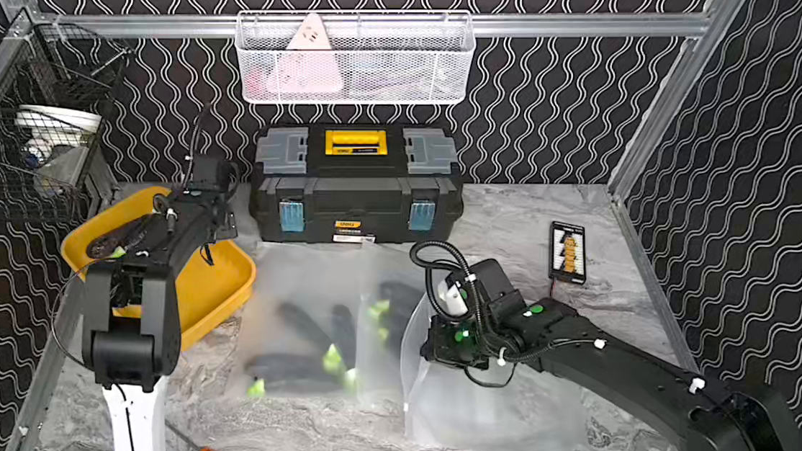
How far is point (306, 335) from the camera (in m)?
0.974
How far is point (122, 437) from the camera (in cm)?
61.6
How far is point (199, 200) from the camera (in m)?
0.769
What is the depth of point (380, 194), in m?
0.994
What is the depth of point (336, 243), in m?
1.102
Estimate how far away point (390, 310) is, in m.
1.002
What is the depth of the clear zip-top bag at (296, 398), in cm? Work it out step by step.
True size ~ 20.3 cm
Edge pixels: (235, 394), (356, 401)
Size in the image = sqrt((356 - 235)**2 + (401 - 394)**2) = 121 px
Focal length ~ 540 px
Depth = focal length * true size / size in the image = 540 * 20.3 / 121 = 90.6 cm
